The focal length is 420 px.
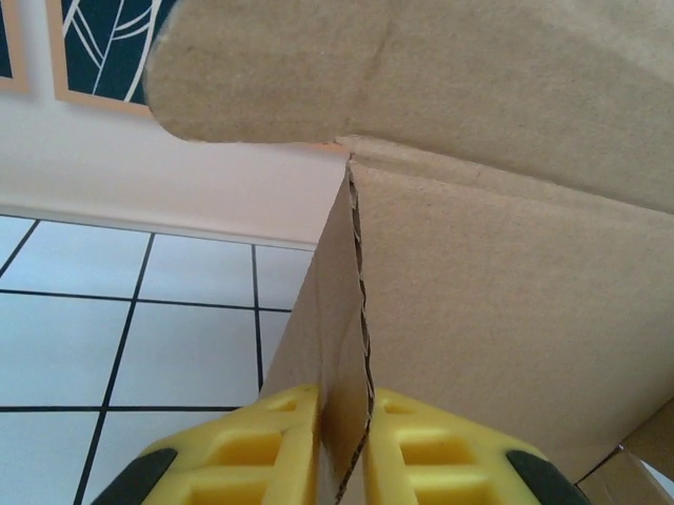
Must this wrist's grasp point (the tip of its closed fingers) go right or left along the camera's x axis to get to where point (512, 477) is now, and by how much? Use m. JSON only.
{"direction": "right", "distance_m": 0.024}

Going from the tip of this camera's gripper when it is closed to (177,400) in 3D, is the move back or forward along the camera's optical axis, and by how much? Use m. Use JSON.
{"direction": "forward", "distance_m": 0.184}

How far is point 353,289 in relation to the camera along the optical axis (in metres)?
0.087

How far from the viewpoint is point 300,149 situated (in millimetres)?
435

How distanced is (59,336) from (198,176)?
0.666 feet

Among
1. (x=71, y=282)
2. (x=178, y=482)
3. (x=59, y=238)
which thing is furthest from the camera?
(x=59, y=238)

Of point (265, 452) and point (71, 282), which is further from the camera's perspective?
point (71, 282)

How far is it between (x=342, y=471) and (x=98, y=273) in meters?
0.341

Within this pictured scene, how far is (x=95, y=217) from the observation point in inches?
16.74

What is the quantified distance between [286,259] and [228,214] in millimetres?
87

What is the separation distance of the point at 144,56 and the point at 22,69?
0.100 metres

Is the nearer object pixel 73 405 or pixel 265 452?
pixel 265 452

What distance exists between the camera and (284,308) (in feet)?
1.236

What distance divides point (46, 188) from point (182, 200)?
0.419ft

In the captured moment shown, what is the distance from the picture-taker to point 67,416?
0.250 meters

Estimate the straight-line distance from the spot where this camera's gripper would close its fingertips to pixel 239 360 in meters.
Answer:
0.240

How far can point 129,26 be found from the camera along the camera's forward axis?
345 millimetres

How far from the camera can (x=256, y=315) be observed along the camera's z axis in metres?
0.361

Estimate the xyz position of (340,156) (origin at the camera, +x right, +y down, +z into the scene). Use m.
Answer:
(0.006, -0.106, 0.447)

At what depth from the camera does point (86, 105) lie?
37.3cm

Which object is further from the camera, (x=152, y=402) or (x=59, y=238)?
(x=59, y=238)

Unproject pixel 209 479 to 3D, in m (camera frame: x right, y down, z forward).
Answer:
(-0.018, 0.032, 0.058)

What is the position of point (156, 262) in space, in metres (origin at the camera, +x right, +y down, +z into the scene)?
(-0.164, 0.007, 0.380)

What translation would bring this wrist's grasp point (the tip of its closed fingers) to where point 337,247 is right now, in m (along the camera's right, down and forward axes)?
(-0.001, -0.036, 0.003)

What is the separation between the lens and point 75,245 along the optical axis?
36.9 cm

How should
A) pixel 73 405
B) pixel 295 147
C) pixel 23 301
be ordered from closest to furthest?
pixel 73 405 < pixel 23 301 < pixel 295 147

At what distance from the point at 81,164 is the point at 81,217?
53 millimetres
